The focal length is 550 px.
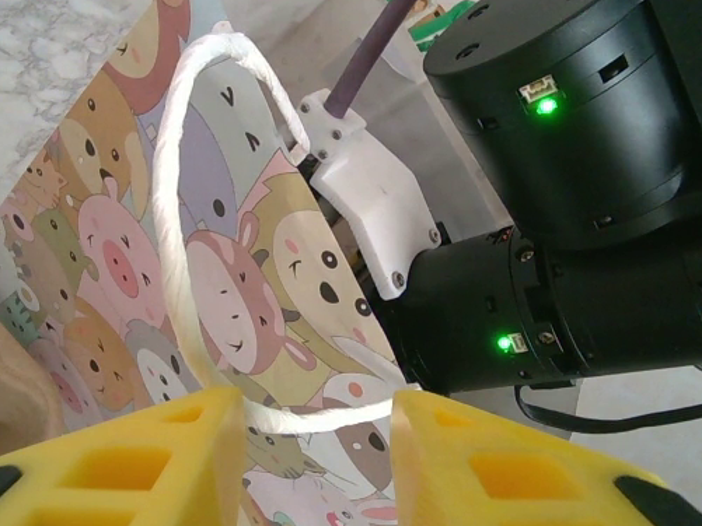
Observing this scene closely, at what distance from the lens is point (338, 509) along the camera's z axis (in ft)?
0.646

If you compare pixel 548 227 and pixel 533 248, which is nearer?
pixel 548 227

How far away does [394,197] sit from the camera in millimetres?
210

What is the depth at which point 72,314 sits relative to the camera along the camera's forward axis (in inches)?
10.40

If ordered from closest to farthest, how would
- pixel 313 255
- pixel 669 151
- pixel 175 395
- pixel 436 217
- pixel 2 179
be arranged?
pixel 669 151
pixel 313 255
pixel 175 395
pixel 436 217
pixel 2 179

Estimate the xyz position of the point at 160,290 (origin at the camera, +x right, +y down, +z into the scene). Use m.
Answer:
(-0.077, 0.011, 0.219)

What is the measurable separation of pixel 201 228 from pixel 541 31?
0.396 ft

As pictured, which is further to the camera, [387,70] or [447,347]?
[387,70]

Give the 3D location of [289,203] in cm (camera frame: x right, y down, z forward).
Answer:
(-1.8, -1.8, 16.2)

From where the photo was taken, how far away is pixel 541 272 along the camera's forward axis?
0.174 m

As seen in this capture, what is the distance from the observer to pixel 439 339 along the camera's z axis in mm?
195

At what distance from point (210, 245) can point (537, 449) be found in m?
0.137

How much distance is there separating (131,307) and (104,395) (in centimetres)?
7.3

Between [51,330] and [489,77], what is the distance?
0.261 metres

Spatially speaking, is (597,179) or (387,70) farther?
(387,70)

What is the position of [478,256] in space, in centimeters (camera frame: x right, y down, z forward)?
(4.3, -0.2, 19.0)

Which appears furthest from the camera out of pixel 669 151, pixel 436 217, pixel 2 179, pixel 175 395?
pixel 2 179

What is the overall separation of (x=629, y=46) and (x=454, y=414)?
86mm

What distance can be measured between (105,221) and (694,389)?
0.645 metres

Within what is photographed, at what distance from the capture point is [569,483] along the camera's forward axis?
6.5 centimetres

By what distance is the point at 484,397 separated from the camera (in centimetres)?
23.9

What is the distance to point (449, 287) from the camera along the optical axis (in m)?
0.192

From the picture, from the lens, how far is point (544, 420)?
225mm
